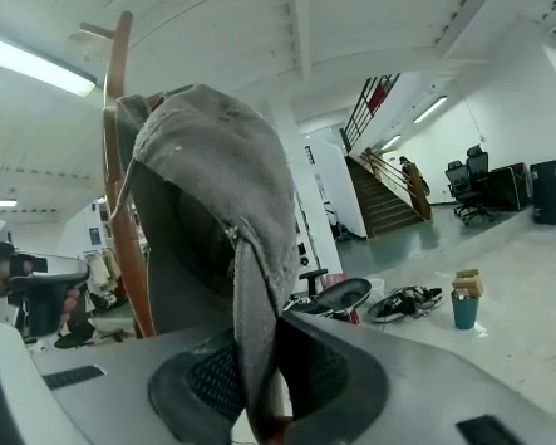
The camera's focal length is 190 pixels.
> Verify: the surface at (122, 318) has smaller depth from the camera than the surface at (433, 296).
A. Yes
B. No
B
> quick q: the surface at (304, 148) farther from cam than the surface at (113, 304)?
A. Yes
B. No
B
> Could you check which is nearer to the camera, the surface at (149, 69) or the surface at (260, 101)?
A. the surface at (260, 101)
B. the surface at (149, 69)
B
> Is distance camera to the surface at (227, 47) smaller than 3 metres?
A. No
B. Yes
B
> Kindly provide the distance between the surface at (227, 47) and the surface at (304, 148).
A. 2.07 metres
B. 1.29 metres
B
> If you measured straight from the surface at (260, 101) to the surface at (149, 69) with a ruler, what would you get?
A. 2.06 metres
B. 0.79 metres
C. 1.27 metres
D. 0.49 metres
C
